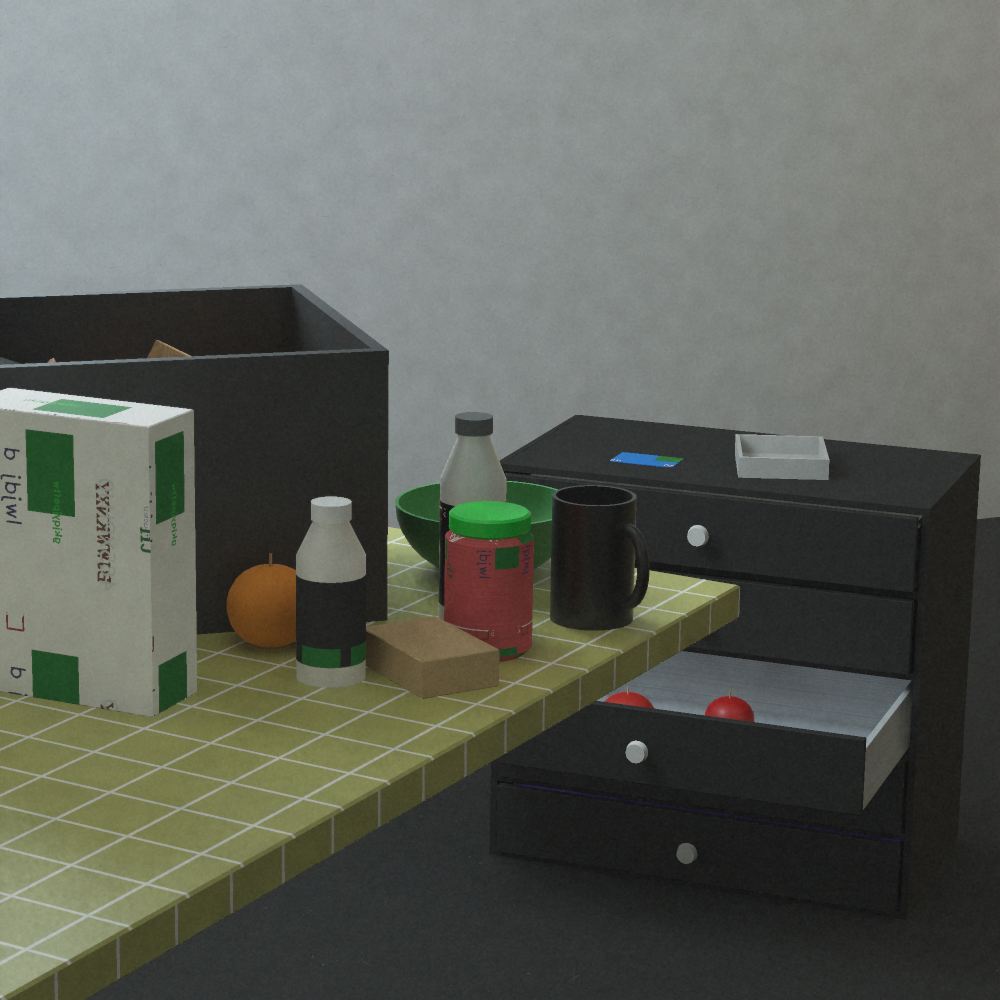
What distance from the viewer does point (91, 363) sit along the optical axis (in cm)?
210.0

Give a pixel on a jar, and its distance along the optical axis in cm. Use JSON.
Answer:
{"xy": [491, 574], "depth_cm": 209.6}

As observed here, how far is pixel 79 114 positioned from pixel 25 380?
2601 mm

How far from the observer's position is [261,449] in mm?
2155

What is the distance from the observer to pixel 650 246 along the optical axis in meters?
5.10

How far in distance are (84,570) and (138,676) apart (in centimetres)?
8.5

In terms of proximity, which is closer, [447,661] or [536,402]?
[447,661]

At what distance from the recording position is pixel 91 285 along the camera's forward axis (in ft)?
15.37

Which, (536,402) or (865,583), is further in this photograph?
(536,402)

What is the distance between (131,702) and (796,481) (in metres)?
1.72

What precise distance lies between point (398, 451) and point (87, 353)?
260.7cm

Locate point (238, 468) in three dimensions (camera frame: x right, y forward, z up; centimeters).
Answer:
(-20.3, 215.3, 2.4)

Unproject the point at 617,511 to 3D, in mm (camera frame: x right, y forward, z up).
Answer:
(92, 2184, -9)

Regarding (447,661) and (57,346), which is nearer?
(447,661)

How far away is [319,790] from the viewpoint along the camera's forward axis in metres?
1.84

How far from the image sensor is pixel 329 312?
2.32m

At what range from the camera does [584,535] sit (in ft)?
7.17

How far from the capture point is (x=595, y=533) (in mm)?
2183

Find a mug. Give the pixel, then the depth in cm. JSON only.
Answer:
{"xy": [596, 558], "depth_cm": 218.8}
